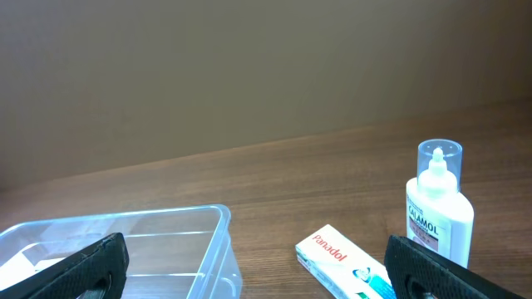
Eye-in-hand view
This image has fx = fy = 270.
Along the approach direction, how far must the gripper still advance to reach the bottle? About 100 millimetres along the axis.
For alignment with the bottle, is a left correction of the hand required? No.
